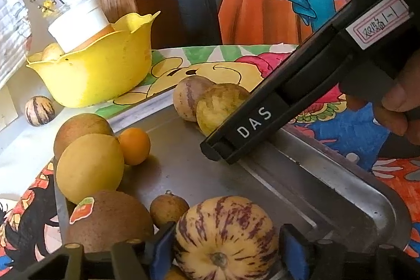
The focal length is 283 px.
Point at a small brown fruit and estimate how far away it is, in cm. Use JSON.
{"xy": [168, 209], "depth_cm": 17.6}
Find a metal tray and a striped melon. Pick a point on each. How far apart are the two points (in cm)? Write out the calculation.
Metal tray: at (348, 197), depth: about 18.3 cm
Striped melon: at (224, 241), depth: about 12.1 cm
Gap in the image plane: about 8.5 cm
Depth gap = 18.3 - 12.1 = 6.2 cm
Straight-line distance = sqrt(gap in the image plane^2 + depth gap^2) = sqrt(8.5^2 + 6.2^2) = 10.5 cm
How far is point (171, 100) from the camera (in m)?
0.330
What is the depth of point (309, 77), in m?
0.109
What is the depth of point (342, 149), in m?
0.216
